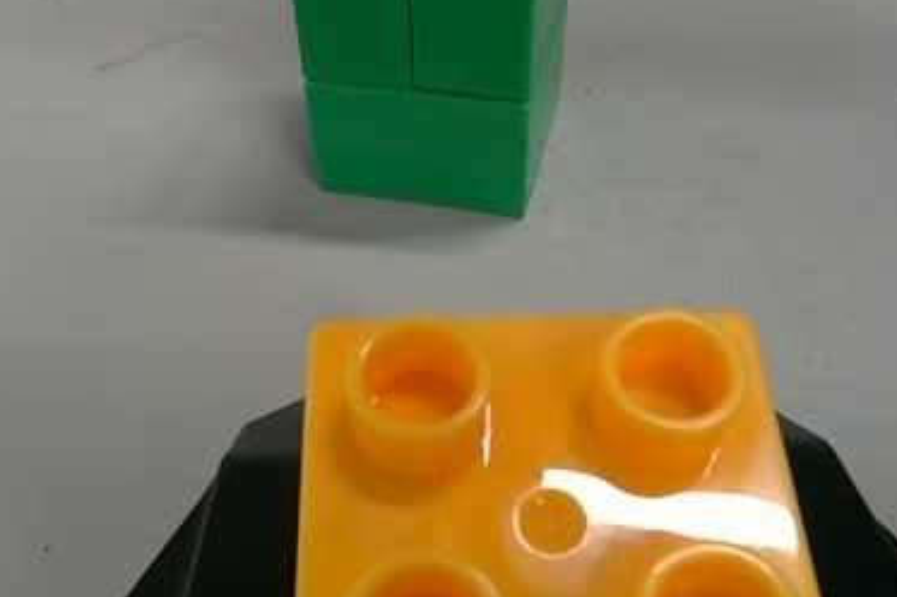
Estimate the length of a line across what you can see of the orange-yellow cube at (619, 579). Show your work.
Real size ≈ 3.4 cm
Edge pixels: (296, 589), (810, 574)
Size in pixels = √((810 − 296)² + (589 − 574)²) = 514 px
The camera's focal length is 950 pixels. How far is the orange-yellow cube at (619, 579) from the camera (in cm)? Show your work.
Distance from the camera = focal length × real size / size in pixels = 950 × 3.4 / 514 = 6.3 cm
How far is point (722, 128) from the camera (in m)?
0.168
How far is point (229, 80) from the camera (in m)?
0.186
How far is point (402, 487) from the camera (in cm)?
6.5
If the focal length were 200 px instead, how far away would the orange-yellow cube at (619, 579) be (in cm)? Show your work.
Distance from the camera = focal length × real size / size in pixels = 200 × 3.4 / 514 = 1.3 cm
